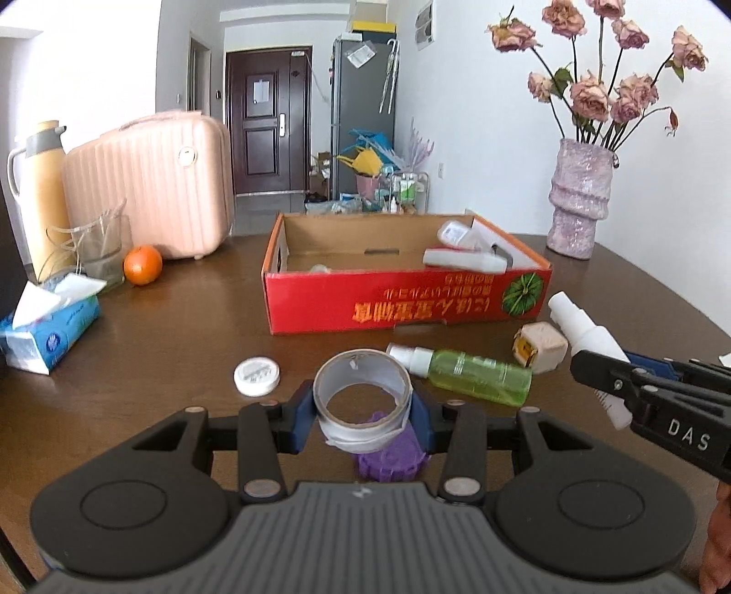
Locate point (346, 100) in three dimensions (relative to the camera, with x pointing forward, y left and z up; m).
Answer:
(2.625, 0.155, 1.798)

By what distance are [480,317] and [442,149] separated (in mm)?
1737

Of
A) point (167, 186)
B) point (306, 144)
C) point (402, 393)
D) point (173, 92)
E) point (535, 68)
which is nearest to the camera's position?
point (402, 393)

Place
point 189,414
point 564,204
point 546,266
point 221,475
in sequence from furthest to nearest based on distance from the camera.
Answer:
1. point 564,204
2. point 546,266
3. point 221,475
4. point 189,414

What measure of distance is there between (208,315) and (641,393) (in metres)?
0.41

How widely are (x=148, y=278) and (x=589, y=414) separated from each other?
1.891 feet

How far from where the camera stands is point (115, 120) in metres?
1.89

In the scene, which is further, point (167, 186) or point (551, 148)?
point (551, 148)

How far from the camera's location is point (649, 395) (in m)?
0.10

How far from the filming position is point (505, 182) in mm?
1226

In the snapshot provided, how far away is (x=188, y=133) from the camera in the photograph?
41.3 cm

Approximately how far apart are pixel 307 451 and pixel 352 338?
0.15 m

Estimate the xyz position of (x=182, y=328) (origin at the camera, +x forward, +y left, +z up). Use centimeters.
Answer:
(35.3, 20.9, -2.7)

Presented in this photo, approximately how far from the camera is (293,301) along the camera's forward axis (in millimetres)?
331

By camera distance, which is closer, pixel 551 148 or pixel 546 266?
pixel 546 266

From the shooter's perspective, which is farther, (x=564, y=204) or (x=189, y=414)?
(x=564, y=204)

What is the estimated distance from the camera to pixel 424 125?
81.40 inches

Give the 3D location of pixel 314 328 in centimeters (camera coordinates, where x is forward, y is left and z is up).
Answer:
(35.4, 5.1, -2.5)

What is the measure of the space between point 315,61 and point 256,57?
2.637 ft

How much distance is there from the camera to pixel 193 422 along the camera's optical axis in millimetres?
84

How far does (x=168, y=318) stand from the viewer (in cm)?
37.1

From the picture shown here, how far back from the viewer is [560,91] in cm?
44.0

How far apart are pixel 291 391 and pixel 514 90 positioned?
1.34 meters
